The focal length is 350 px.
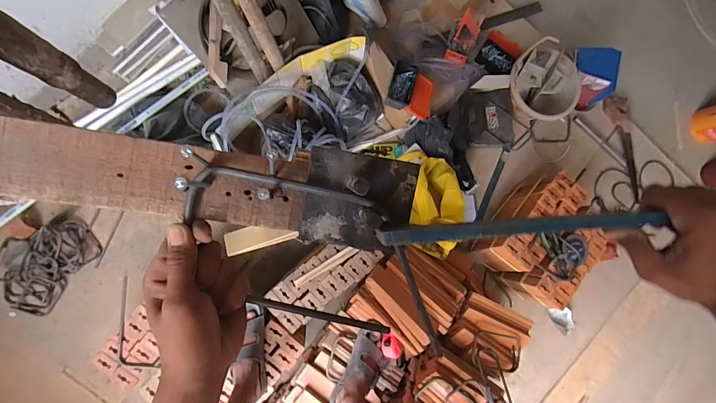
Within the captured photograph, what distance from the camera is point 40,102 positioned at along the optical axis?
1.060 meters

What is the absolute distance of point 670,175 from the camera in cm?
138.7

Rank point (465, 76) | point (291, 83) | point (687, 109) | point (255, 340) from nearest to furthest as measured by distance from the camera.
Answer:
1. point (255, 340)
2. point (291, 83)
3. point (465, 76)
4. point (687, 109)

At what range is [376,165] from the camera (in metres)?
0.287

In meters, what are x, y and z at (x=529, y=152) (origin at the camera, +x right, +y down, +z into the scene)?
(0.657, -0.186, 1.323)

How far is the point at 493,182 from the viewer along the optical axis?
4.344 feet

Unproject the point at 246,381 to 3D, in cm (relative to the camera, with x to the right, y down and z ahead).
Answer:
(-27.2, 44.0, 84.3)

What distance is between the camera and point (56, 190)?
25.7cm

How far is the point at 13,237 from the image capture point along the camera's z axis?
3.484ft

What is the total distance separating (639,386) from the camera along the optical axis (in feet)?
4.354

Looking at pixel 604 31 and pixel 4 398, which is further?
pixel 604 31

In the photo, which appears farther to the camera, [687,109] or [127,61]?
[687,109]

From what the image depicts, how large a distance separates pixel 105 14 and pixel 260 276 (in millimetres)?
924

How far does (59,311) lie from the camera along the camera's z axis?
3.577 feet

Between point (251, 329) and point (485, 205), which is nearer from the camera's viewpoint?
point (251, 329)

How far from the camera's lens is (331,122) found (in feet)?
3.676

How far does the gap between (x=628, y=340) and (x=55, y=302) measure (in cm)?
202.9

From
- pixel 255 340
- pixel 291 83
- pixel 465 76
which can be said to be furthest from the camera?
pixel 465 76

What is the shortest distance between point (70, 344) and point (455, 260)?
1258mm

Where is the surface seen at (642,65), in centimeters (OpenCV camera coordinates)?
(121.7, -58.0, 147.9)

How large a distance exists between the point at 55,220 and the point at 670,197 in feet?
4.780

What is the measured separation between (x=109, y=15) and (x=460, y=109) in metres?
1.176

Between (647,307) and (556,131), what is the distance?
0.770 m
